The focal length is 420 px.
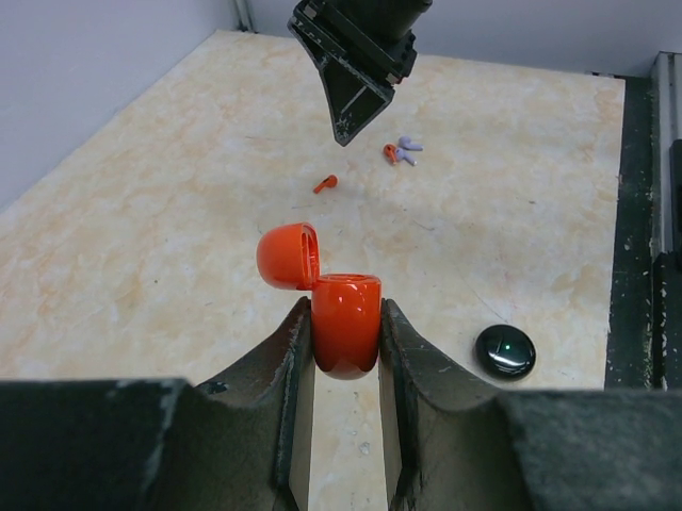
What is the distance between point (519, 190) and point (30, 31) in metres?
0.625

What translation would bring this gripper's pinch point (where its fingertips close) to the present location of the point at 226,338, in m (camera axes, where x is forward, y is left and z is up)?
(0.244, 0.115, -0.058)

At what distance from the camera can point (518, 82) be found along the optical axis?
1.977 feet

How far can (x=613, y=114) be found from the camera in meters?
0.541

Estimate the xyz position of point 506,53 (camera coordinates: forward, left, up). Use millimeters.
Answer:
(681, -264, 334)

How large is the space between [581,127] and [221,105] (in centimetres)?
50.8

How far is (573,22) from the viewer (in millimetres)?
619

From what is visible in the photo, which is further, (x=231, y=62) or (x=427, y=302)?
(x=231, y=62)

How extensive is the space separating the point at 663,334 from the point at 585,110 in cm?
33.1

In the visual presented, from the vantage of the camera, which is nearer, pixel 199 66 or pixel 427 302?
pixel 427 302

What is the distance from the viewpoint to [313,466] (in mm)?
320

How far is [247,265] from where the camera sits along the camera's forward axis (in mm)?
443

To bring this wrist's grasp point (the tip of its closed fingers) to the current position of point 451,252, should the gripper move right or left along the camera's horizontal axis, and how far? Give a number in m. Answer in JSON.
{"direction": "right", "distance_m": 0.107}

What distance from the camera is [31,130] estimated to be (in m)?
0.543

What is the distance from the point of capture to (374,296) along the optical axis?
0.382ft

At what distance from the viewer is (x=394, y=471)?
0.089 m

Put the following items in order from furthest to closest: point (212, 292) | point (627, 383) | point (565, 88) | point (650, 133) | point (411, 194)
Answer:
point (565, 88)
point (650, 133)
point (411, 194)
point (212, 292)
point (627, 383)

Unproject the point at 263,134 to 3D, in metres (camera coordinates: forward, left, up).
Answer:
(0.580, 0.115, 0.170)

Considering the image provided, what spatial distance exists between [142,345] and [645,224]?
0.533 metres

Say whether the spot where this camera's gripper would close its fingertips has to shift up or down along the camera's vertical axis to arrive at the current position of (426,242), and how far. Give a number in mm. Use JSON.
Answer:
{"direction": "up", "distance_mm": 34}

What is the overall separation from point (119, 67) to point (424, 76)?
46.7 centimetres

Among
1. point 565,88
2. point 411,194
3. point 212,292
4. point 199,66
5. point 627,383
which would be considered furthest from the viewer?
point 199,66

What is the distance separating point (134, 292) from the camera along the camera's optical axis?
43.5cm

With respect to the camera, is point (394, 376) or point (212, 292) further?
point (212, 292)

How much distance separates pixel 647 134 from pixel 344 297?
591 mm

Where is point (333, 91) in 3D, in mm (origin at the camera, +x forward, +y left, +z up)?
(362, 12, 144)

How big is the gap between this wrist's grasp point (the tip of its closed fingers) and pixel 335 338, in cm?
3.6
